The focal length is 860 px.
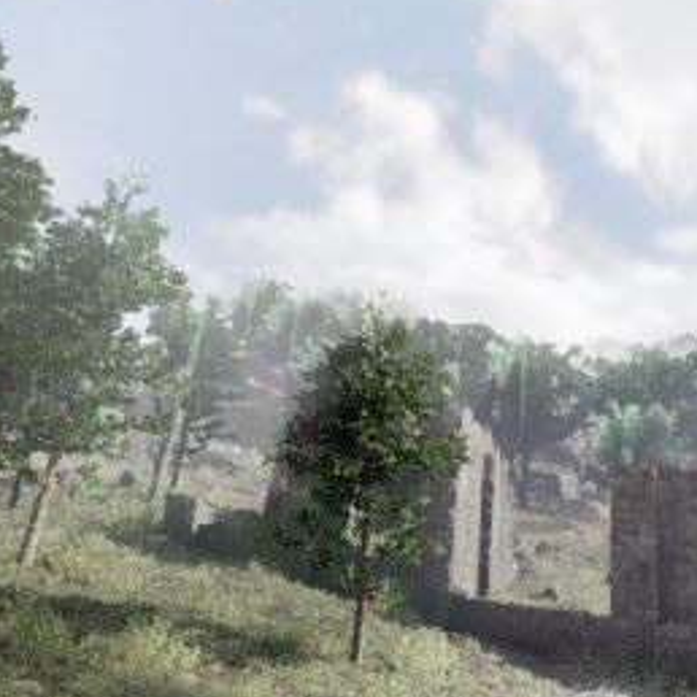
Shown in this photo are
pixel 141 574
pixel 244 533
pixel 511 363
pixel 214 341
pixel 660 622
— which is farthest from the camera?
pixel 511 363

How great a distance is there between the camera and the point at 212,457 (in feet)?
224

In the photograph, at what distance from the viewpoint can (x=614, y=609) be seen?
88.8 ft

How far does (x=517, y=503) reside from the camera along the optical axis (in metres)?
71.3

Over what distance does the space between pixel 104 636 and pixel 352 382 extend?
751 cm

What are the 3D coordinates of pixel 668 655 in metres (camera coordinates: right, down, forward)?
(8.46, 7.95, 24.84)

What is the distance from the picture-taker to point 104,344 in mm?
24010

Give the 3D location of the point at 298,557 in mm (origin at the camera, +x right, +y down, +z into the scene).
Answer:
(-1749, 6801, 30254)

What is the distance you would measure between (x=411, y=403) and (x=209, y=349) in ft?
87.3

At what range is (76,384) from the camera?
25.6m

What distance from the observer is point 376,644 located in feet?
68.5

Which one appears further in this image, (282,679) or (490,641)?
(490,641)

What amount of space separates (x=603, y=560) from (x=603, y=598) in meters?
8.34

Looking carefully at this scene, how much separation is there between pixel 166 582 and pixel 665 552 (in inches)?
574

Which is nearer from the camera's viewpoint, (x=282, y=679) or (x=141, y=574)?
(x=282, y=679)

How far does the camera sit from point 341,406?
20.1 m

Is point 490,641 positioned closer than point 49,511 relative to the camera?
Yes

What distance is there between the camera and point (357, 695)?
51.6 feet

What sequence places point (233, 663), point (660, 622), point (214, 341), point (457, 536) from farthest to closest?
1. point (214, 341)
2. point (457, 536)
3. point (660, 622)
4. point (233, 663)

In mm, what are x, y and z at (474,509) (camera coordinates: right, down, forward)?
(4453, 5581, 32588)

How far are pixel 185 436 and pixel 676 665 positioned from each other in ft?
84.0

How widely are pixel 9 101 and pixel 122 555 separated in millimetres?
16475

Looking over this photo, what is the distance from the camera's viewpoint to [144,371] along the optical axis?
27.4 metres
